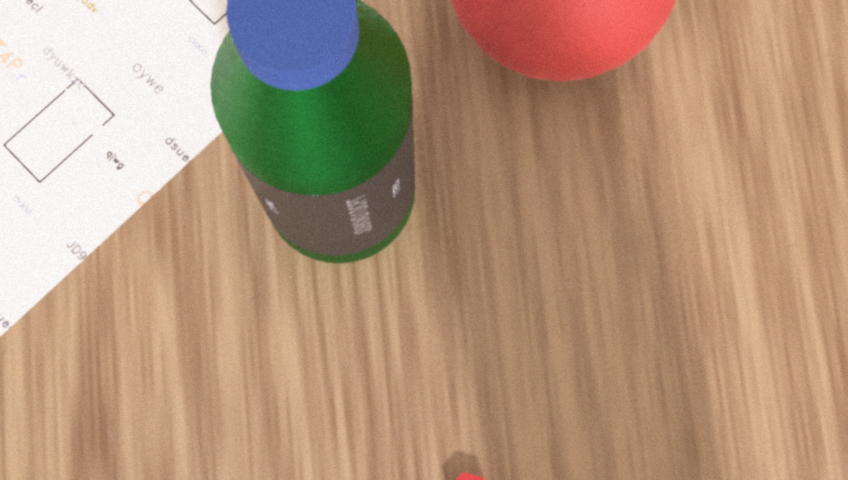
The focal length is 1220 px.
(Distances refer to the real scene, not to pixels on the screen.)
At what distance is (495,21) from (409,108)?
3.08 inches

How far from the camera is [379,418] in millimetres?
423

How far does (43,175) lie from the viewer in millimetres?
442

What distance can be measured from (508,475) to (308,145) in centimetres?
16.0

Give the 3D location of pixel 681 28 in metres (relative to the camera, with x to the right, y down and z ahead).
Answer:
(0.096, -0.079, 0.454)

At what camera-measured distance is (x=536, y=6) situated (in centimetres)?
38.7

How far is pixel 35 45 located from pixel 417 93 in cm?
14.3

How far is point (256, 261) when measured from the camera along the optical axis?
43.5 cm

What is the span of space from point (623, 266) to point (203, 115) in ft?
0.531

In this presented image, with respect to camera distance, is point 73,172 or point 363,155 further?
point 73,172

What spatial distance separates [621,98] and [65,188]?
0.672 ft

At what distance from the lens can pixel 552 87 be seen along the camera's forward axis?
449 millimetres

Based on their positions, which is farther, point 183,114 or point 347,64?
point 183,114

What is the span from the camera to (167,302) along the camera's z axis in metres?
0.432

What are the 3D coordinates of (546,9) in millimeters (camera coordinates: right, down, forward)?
(39, -73, 387)

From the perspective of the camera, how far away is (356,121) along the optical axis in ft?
1.024

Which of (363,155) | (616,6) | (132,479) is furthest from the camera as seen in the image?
(132,479)

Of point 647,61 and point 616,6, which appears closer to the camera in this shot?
point 616,6

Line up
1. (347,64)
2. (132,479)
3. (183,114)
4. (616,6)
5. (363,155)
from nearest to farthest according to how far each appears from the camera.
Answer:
(347,64) → (363,155) → (616,6) → (132,479) → (183,114)

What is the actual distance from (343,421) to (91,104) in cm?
14.9

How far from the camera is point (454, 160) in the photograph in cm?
44.3

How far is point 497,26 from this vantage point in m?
0.399

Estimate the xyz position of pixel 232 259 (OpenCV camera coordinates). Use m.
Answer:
(-0.068, 0.007, 0.435)
